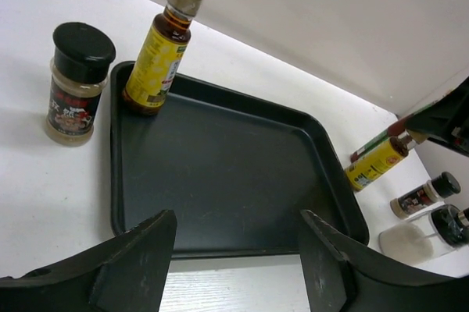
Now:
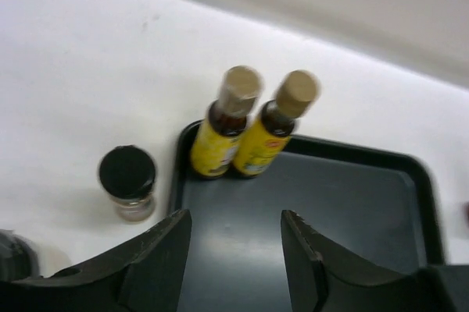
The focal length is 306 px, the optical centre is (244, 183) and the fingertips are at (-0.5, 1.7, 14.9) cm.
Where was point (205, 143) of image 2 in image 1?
[149, 55]
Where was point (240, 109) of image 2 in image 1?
[190, 3]
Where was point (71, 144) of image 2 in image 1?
out of view
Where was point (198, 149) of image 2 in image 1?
[138, 69]
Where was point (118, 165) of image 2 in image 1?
[76, 34]
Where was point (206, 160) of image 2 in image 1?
[147, 81]
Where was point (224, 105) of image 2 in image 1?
[176, 0]
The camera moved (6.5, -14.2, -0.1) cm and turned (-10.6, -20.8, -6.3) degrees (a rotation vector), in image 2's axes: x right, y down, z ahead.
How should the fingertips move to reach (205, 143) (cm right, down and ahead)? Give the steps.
In image 1: (149, 55)
Lens distortion: small
Corrected for the turn = (149, 55) rotated by (10.6, 20.8, 6.3) degrees = (278, -16)
Disparity in y = -16 - 143 = -159 px
Pixels from centre = -16 - 183 = -199 px
Depth = (focal length * move down - pixels from centre * move ahead) / disparity = (306 * (-14.2) - (-199) * (-0.1)) / (-159) = (-4345.2 - 19.9) / (-159) = -4365.1 / (-159) = 27.5 cm
Right of the camera = (x - centre x) * depth / focal length = (205 - 244) * 27.5 / 306 = -3.5 cm
Down from the camera = (y - centre y) * depth / focal length = (143 - 183) * 27.5 / 306 = -3.6 cm
Offset = (right, down, depth) - fingertips = (-3.5, -3.6, 27.5) - (-0.5, 1.7, 14.9) = (-3.0, -5.3, 12.6) cm
Between the fingers? no
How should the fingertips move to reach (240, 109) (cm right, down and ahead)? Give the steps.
In image 1: (190, 3)
Lens distortion: small
Corrected for the turn = (190, 3) rotated by (10.6, 20.8, 6.3) degrees = (330, -87)
Disparity in y = -87 - 109 = -196 px
Pixels from centre = -87 - 183 = -270 px
Depth = (focal length * move down - pixels from centre * move ahead) / disparity = (306 * (-14.2) - (-270) * (-0.1)) / (-196) = (-4345.2 - 27) / (-196) = -4372.2 / (-196) = 22.3 cm
Right of the camera = (x - centre x) * depth / focal length = (240 - 244) * 22.3 / 306 = -0.3 cm
Down from the camera = (y - centre y) * depth / focal length = (109 - 183) * 22.3 / 306 = -5.4 cm
Offset = (right, down, depth) - fingertips = (-0.3, -5.4, 22.3) - (-0.5, 1.7, 14.9) = (0.2, -7.1, 7.4) cm
Between the fingers? no
